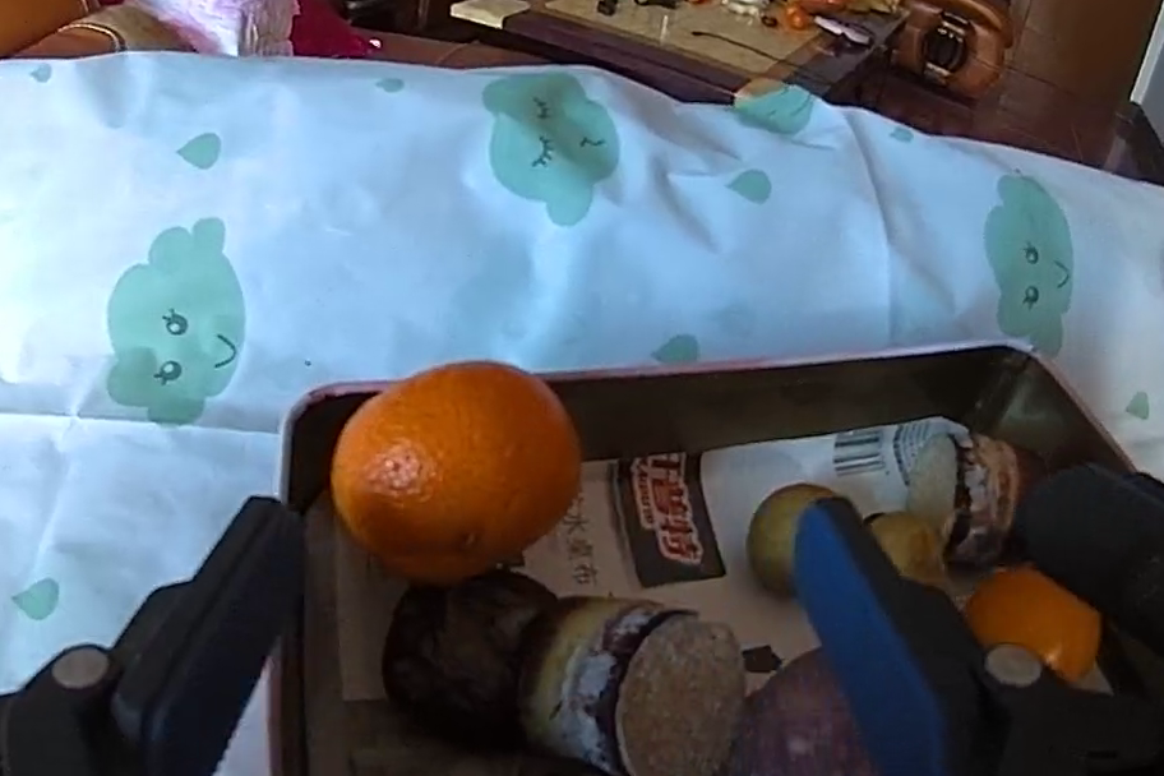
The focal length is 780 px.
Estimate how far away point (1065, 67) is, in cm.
341.9
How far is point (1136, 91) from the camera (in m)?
3.261
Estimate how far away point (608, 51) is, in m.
1.446
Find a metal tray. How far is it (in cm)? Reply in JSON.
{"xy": [821, 378], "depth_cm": 18.8}
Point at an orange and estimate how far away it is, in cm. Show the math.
Location: (457, 469)
Opposite edges: (341, 521), (572, 418)
Span in pixels = sqrt((572 - 341)**2 + (521 - 418)**2) = 253 px
True span ~ 4.6 cm
Depth = focal length * true span / span in pixels = 780 * 4.6 / 253 = 14.2 cm
